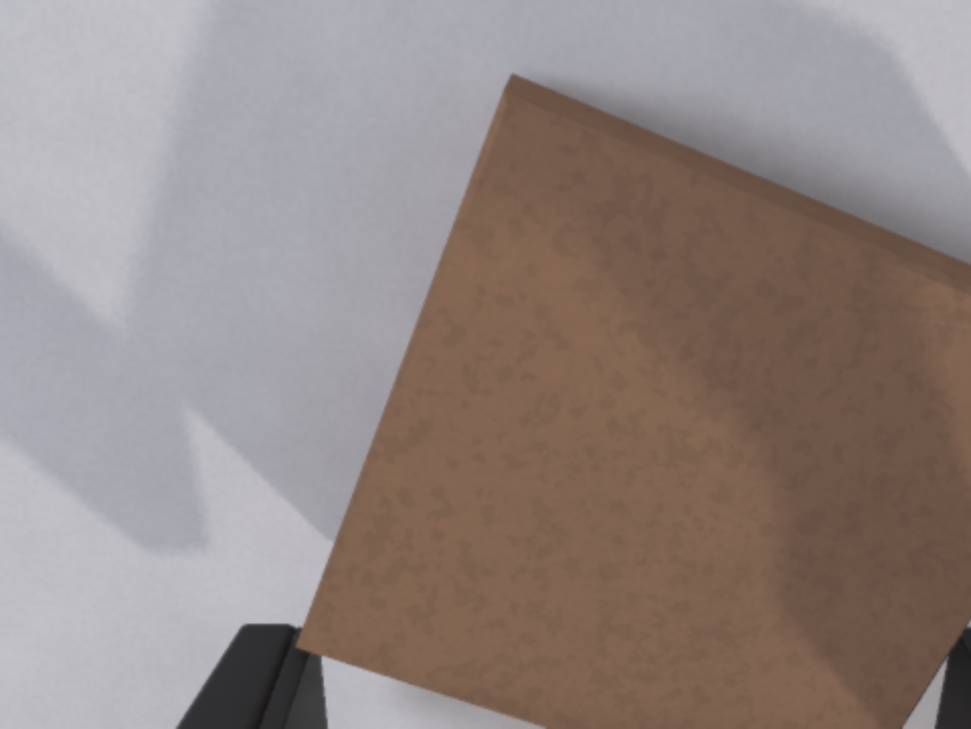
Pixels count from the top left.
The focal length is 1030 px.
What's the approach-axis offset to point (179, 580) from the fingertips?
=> Looks like 0.016 meters.
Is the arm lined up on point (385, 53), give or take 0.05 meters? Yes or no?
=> no
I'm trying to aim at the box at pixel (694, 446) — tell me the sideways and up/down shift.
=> Move the gripper 0.005 meters to the right and 0.035 meters up.
